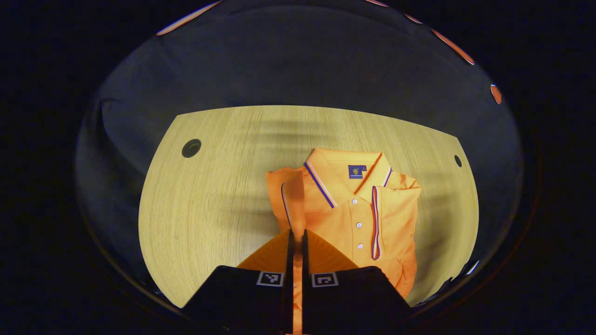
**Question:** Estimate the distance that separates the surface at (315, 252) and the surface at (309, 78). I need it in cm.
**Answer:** approx. 34.0 centimeters

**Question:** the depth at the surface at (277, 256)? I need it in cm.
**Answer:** approx. 9.6 centimeters

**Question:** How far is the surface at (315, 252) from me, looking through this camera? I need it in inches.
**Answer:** approx. 4.0 inches

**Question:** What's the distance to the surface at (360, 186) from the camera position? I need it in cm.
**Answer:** approx. 26.5 centimeters

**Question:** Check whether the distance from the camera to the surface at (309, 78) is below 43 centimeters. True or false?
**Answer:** true

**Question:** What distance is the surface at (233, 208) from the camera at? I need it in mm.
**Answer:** approx. 244 millimeters

